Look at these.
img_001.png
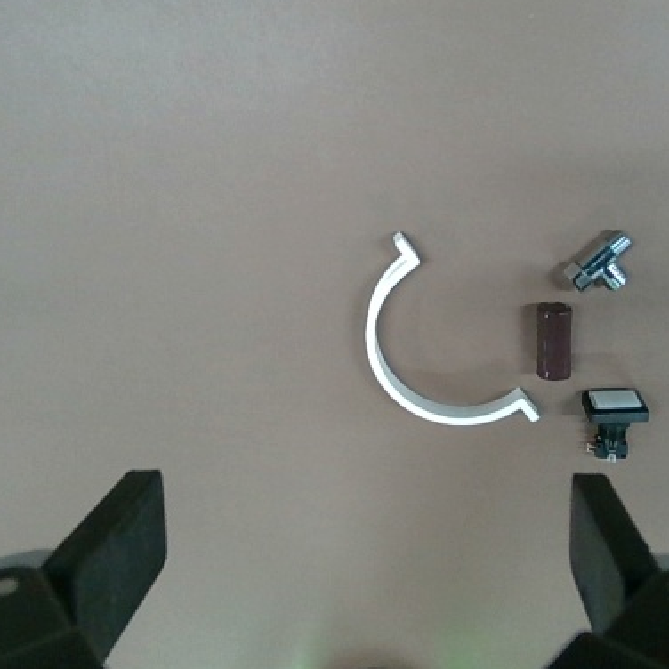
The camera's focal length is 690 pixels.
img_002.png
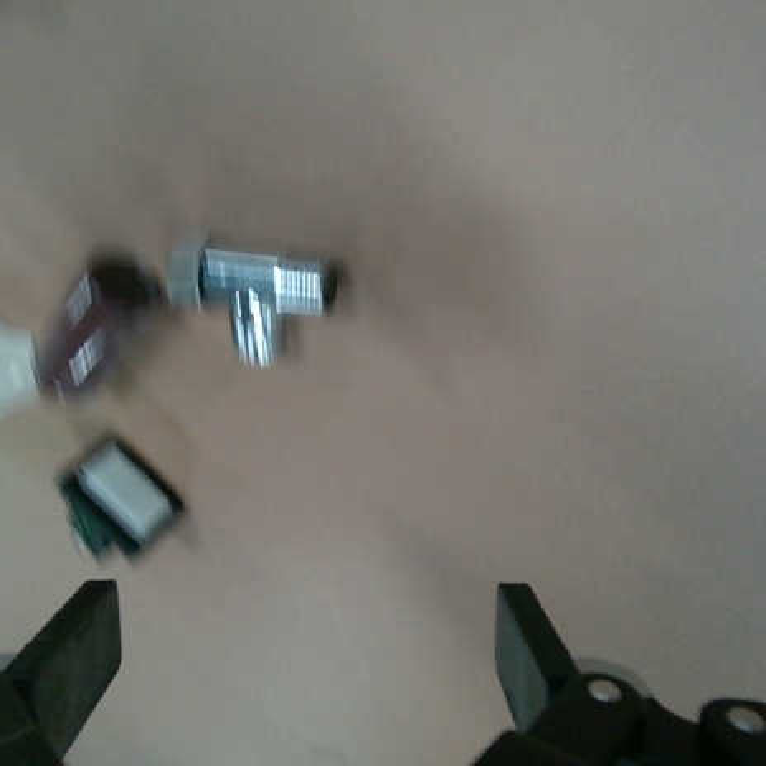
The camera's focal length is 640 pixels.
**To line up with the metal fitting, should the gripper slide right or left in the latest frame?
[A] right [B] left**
[B]

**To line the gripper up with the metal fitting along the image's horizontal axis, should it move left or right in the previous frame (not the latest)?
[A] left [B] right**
[B]

